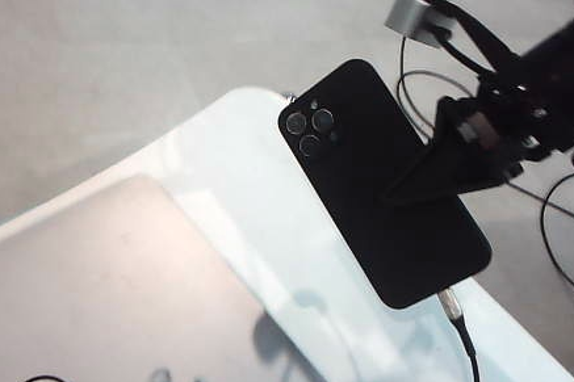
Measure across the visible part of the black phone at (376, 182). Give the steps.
Actual size ≈ 15.8 cm
Opposite edges: (313, 86), (446, 288)
Size in the image = √((446 - 313)² + (288 - 86)²) = 242 px
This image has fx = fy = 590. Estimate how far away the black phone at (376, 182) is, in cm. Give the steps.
Depth = focal length × actual size / size in the image = 590 × 15.8 / 242 = 38.5 cm
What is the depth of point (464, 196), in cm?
156.4
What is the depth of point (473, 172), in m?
0.347
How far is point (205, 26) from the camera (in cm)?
172.2
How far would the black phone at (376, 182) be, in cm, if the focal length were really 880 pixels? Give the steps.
Depth = focal length × actual size / size in the image = 880 × 15.8 / 242 = 57.5 cm
